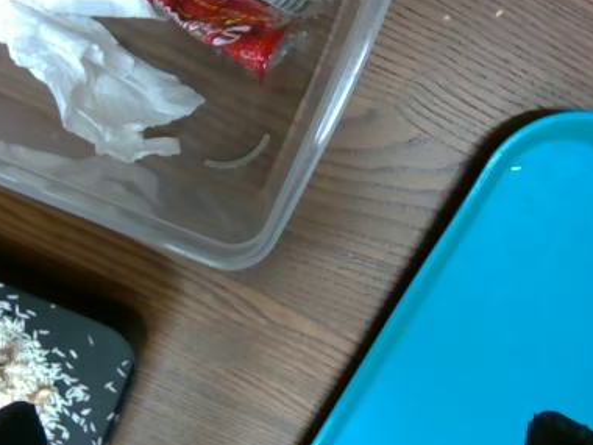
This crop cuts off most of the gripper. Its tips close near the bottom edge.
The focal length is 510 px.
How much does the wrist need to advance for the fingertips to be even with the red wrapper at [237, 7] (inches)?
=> 6.9 inches from the fingertips.
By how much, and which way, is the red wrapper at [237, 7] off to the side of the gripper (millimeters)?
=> Roughly 21 millimeters to the left for the red wrapper at [237, 7].
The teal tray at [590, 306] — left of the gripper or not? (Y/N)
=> N
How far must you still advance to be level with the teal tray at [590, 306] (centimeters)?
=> Estimated 17.7 centimeters.
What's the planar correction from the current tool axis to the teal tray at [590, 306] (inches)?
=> Aligning the claw with the teal tray at [590, 306] in the gripper's frame takes 6.9 inches to the right and 3.4 inches down.
